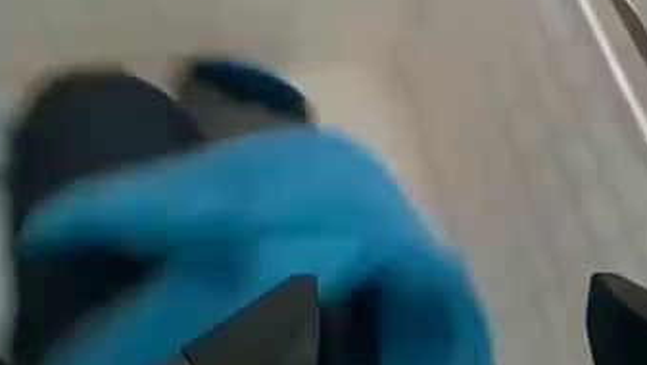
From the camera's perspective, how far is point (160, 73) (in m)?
0.361

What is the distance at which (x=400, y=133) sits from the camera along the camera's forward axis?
364 millimetres

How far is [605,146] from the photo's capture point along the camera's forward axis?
0.651 ft

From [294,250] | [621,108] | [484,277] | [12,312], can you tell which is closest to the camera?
[294,250]

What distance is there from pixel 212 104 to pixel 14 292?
0.145 meters

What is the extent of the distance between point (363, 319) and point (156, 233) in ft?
0.218

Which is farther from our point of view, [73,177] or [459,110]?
[459,110]

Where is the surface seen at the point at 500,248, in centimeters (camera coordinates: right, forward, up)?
(8.1, 27.7, -3.0)

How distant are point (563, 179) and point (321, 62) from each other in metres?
0.189

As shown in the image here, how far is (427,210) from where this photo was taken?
343mm

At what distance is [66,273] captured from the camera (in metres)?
0.206

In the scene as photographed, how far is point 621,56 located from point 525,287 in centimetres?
11.0

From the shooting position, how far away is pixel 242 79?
13.81 inches

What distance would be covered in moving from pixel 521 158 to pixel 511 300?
0.214 ft

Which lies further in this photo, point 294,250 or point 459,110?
point 459,110

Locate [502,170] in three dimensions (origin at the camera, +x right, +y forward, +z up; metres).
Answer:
(0.080, 0.269, 0.005)

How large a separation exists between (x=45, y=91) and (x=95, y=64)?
0.053m

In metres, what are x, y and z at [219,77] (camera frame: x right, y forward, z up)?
(-0.056, 0.353, 0.058)

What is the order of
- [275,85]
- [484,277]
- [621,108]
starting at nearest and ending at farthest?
[621,108]
[484,277]
[275,85]

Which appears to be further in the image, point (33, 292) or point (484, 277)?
point (484, 277)

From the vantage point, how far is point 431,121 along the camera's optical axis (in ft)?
1.108

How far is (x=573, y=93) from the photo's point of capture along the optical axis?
0.702 feet

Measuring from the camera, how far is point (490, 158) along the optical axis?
27.8cm
